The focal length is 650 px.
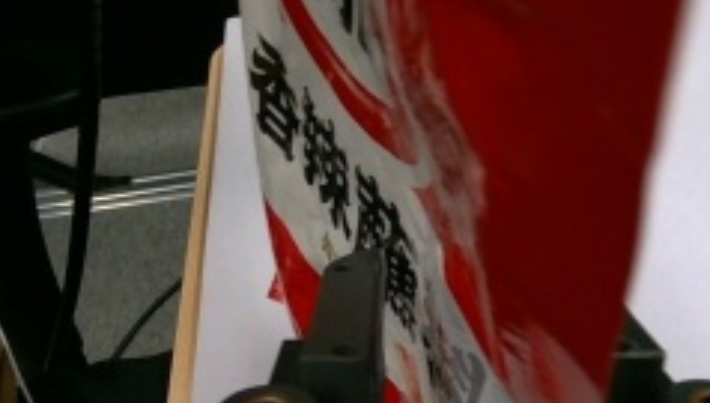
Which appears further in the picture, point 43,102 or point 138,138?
point 138,138

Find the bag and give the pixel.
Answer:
(466, 198)

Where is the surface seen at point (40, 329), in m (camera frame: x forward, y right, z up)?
(0.443, -0.211, -0.087)

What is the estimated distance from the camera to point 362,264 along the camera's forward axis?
0.10m

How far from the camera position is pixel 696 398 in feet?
0.23

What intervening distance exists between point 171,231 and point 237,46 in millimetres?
957

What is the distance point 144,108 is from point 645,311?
1.56 metres

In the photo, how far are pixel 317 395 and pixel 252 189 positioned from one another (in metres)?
0.26

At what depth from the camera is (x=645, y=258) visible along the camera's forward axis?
0.835 feet

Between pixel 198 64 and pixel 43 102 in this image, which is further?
pixel 198 64

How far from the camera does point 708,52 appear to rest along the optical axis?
349mm

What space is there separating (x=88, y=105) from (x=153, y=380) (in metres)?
0.16

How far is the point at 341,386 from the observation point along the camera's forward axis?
0.07 m

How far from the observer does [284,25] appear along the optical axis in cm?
13.1

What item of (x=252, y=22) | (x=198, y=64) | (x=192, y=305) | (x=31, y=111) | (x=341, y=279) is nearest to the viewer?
(x=341, y=279)

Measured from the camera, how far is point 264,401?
0.229 ft

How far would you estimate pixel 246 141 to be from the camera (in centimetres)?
35.1

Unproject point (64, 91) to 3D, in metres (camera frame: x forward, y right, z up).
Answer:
(0.366, -0.156, 0.059)
